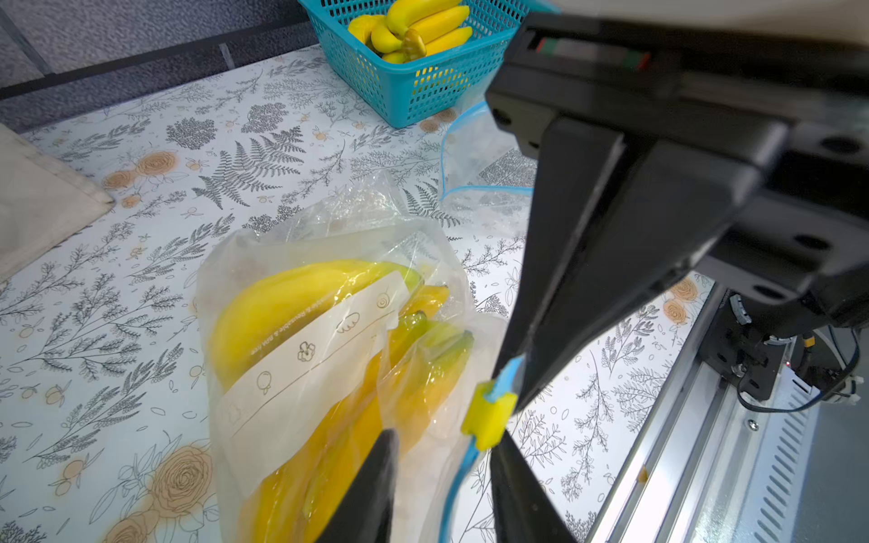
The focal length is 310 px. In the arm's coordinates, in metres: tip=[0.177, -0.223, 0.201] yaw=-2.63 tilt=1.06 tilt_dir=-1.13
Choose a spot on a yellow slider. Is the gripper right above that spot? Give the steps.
Yellow slider: pixel (489, 416)
Spot straight below the gripper: (411, 468)
Error right in the image ≈ 0.012 m
Error up in the image ≈ 0.005 m
Image right, in the arm's axes = (cos(yaw), sin(yaw)) = (cos(-2.63), sin(-2.63)) = (-0.872, -0.490)
Image up, in the arm's axes = (-sin(yaw), cos(yaw)) = (0.490, -0.872)
Move = error right × image right + error up × image up = 0.012 × (-0.872, -0.490) + 0.005 × (0.490, -0.872) = (-0.008, -0.010) m
New position = tip + move = (0.177, -0.223) + (-0.008, -0.010) = (0.169, -0.233) m
Distance to move = √((-0.008)² + (-0.010)²) = 0.013 m
Lined up (within 0.02 m)? 0.013 < 0.02, so yes
